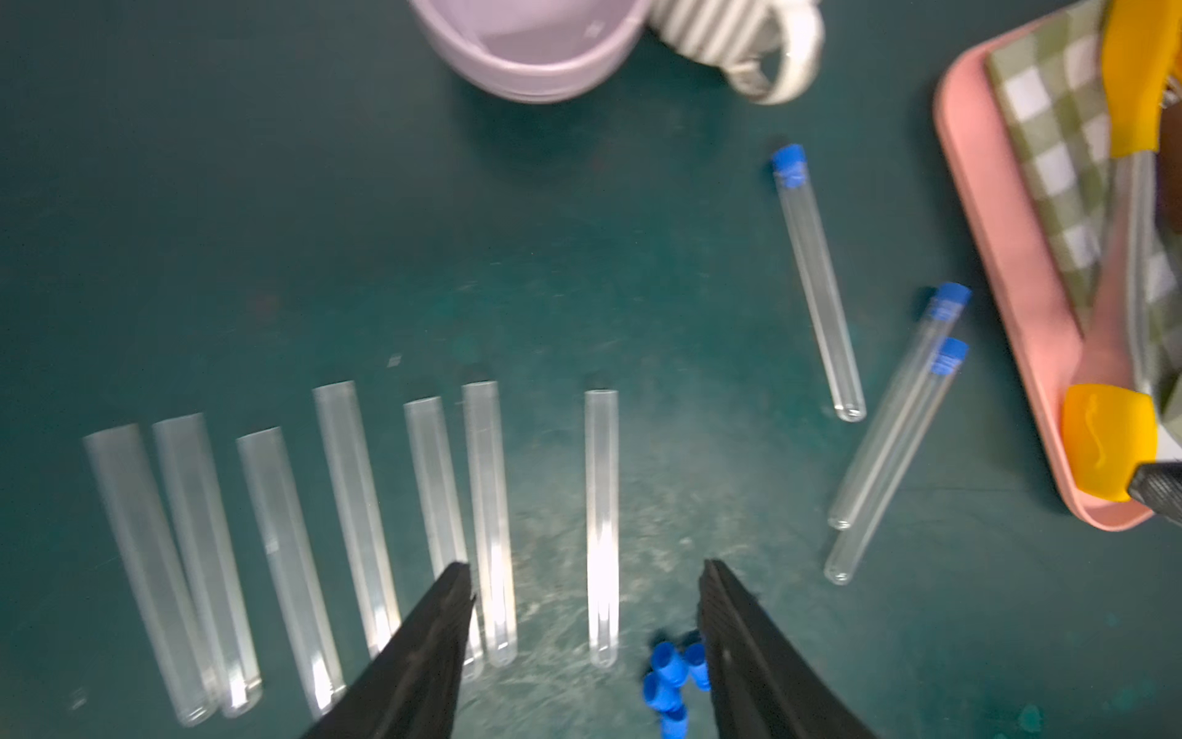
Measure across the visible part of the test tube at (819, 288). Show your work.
Real size ≈ 16.2 cm
Opposite edges: (784, 147), (853, 422)
Size in pixels = √((853 − 784)² + (422 − 147)²) = 284 px
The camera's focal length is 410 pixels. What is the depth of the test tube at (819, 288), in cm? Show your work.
Depth = focal length × real size / size in pixels = 410 × 16.2 / 284 = 23.4 cm
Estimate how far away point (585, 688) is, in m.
0.241
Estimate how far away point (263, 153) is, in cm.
21.7
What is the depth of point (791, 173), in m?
0.245
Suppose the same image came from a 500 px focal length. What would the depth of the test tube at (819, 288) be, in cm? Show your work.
Depth = focal length × real size / size in pixels = 500 × 16.2 / 284 = 28.5 cm
